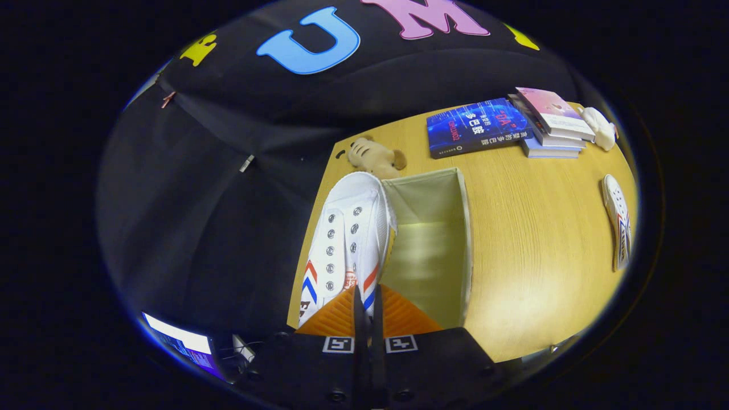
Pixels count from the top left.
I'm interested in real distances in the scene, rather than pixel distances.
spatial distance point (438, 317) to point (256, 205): 88.9 cm
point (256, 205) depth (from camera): 79.3 cm
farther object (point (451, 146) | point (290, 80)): point (290, 80)
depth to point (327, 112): 65.3 cm
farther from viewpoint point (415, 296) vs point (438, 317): point (415, 296)
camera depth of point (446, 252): 31.9 cm
